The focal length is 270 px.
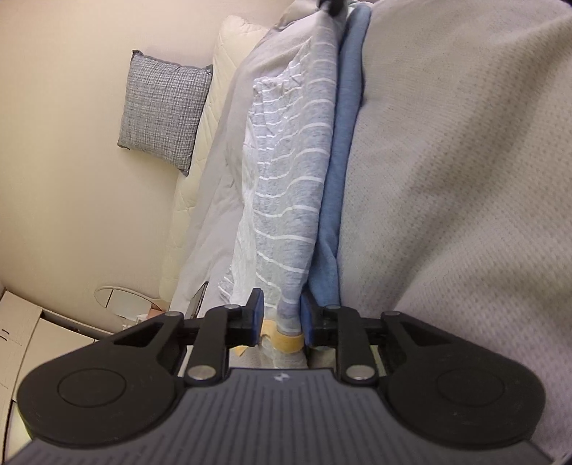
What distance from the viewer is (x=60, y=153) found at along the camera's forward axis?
38.24 inches

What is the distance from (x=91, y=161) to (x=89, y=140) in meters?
0.114

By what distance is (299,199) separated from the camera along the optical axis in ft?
0.567

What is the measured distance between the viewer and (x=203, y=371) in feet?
0.200

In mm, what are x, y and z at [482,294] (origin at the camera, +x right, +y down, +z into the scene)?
(60, 19, 65)

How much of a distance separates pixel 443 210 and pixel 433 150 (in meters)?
0.025

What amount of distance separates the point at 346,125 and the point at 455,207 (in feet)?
0.360

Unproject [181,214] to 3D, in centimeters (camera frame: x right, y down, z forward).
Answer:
(-44.7, -7.7, 109.4)

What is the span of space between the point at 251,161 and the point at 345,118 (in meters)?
0.172

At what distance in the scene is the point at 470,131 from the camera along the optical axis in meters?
0.077

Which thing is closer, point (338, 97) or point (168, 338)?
point (168, 338)

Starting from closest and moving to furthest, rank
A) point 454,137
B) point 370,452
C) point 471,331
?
point 370,452
point 471,331
point 454,137

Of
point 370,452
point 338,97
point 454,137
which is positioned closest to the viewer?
point 370,452

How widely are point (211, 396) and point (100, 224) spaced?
5.161 ft

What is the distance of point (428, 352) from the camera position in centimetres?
6.3

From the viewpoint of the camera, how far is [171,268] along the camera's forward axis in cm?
127.9

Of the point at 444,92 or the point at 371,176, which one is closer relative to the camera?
the point at 444,92

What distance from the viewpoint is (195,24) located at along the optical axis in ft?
2.522

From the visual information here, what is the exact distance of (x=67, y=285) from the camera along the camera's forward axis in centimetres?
149.9

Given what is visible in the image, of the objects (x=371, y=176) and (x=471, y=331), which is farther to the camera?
(x=371, y=176)

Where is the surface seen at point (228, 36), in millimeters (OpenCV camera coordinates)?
(-195, -666, 725)

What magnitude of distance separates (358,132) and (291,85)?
151 millimetres

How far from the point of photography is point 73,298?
5.200ft
